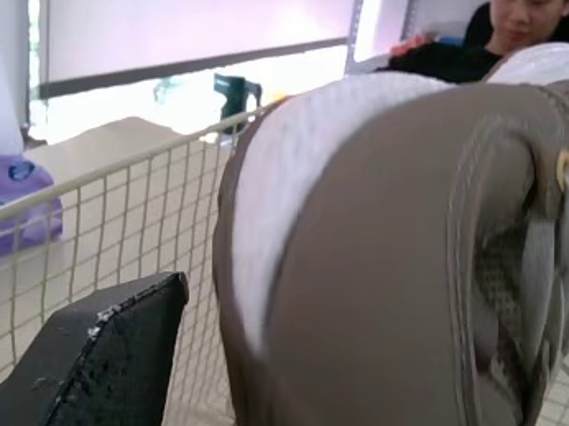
More than 10 cm between the camera and point (132, 354)? Answer: No
Find the distance between point (504, 46) and point (436, 262). No need to be exact. Answer: Approximately 126 cm
How far back from the lens is point (27, 43)? No need to be exact. Answer: Approximately 102 cm
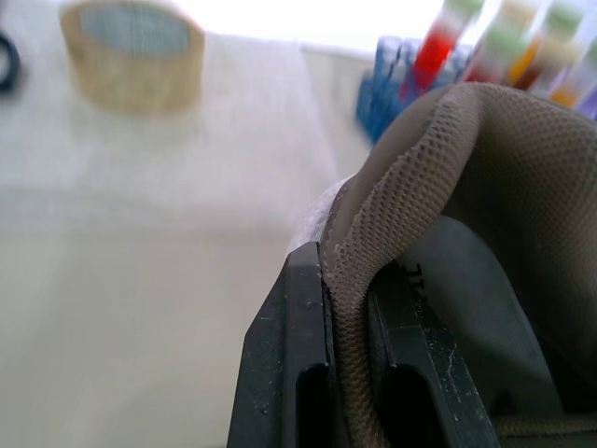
More than 11 cm between the camera and point (340, 204)? Answer: No
Find the distance between point (442, 384) and point (506, 348). No need to be exact. Answer: Approximately 5 cm
How far back from the lens is point (285, 286)? No need to be exact. Answer: Approximately 7 cm
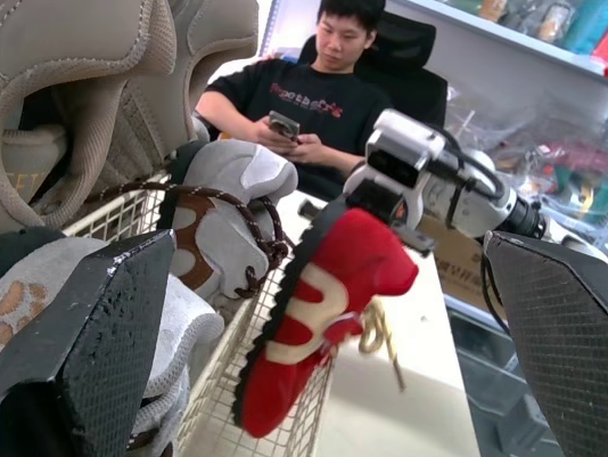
More than 53 cm between the camera and point (270, 160)? Answer: No
Find the distance between point (304, 343) and point (515, 155). No need to be exact. Answer: Approximately 156 cm
How far back from the lens is point (515, 155)? No need to be exact. Answer: Approximately 159 cm
